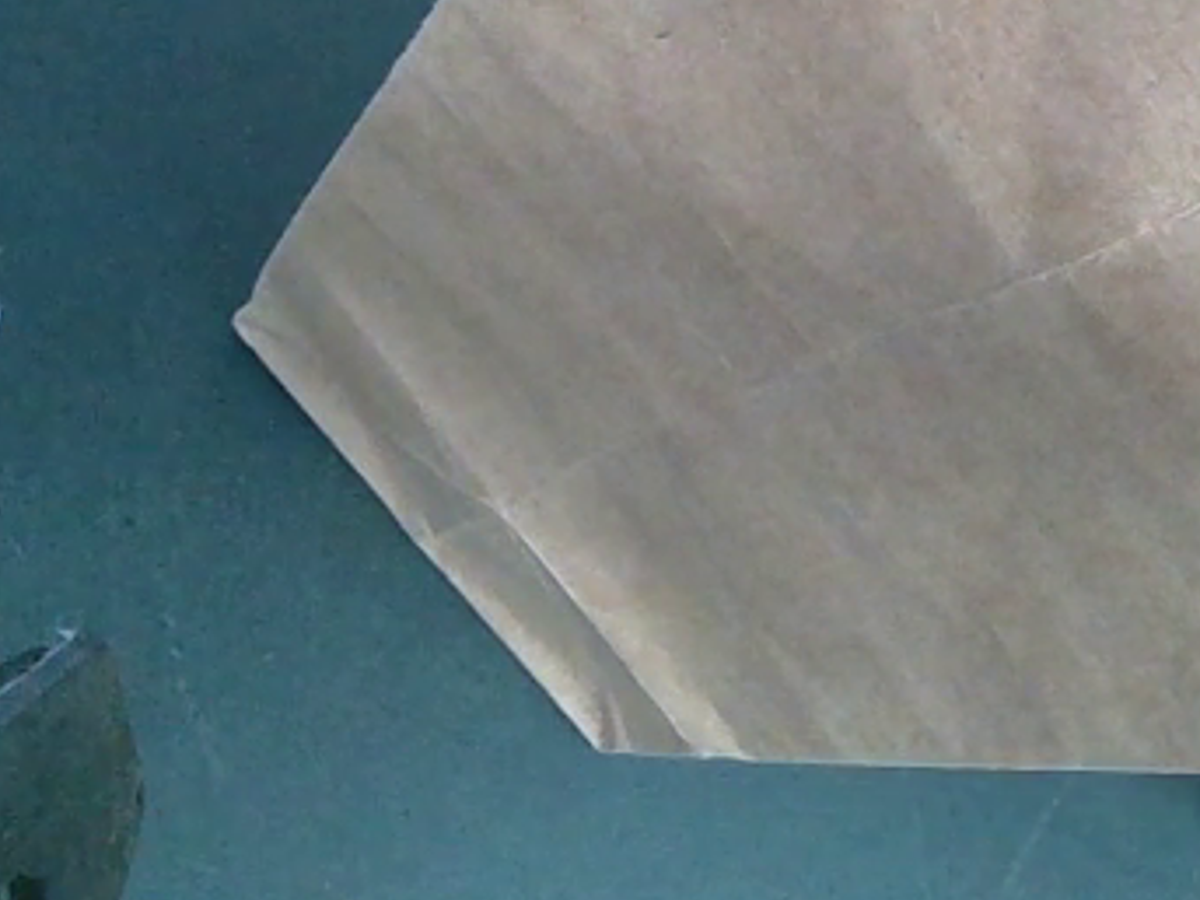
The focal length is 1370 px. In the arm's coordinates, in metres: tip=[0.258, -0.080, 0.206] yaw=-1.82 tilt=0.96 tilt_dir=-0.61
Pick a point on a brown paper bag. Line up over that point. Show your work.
Brown paper bag: pixel (1114, 176)
Where the gripper would land: (287, 820)
Gap right in the image ≈ 0.029 m
Gap up in the image ≈ 0.045 m
Image right, in the arm's axes = (cos(yaw), sin(yaw)) = (cos(-1.82), sin(-1.82)) = (-0.247, -0.969)
Image up, in the arm's axes = (-sin(yaw), cos(yaw)) = (0.969, -0.247)
Move = gap right × image right + gap up × image up = 0.029 × (-0.247, -0.969) + 0.045 × (0.969, -0.247) = (0.036, -0.039) m
Target = tip + move = (0.258, -0.080) + (0.036, -0.039) = (0.294, -0.119) m
Distance to move = √(0.036² + (-0.039)²) = 0.053 m
Already lined up (within 0.02 m)? 0.053 ≥ 0.02, so no
